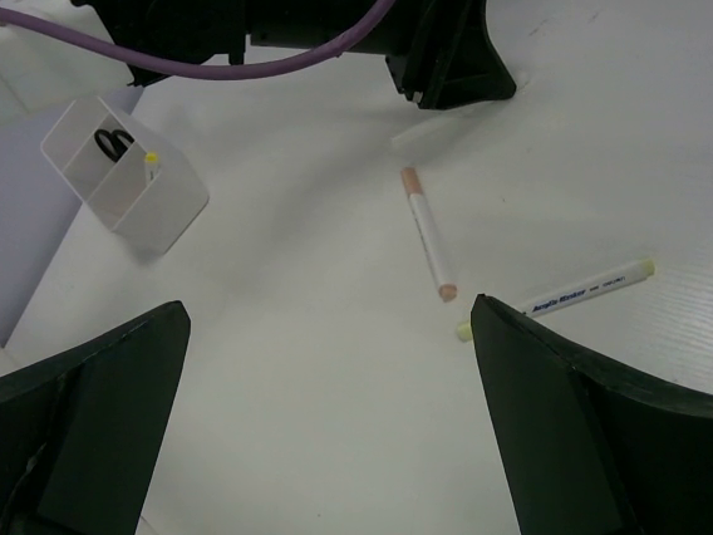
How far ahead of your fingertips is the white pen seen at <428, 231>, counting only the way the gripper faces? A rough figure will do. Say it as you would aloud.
Seventeen centimetres.
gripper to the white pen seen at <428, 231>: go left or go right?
Right.
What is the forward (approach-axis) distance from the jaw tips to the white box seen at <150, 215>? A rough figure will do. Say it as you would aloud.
Twenty-eight centimetres.
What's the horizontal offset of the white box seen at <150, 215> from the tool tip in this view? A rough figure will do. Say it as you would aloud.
Twenty centimetres left.
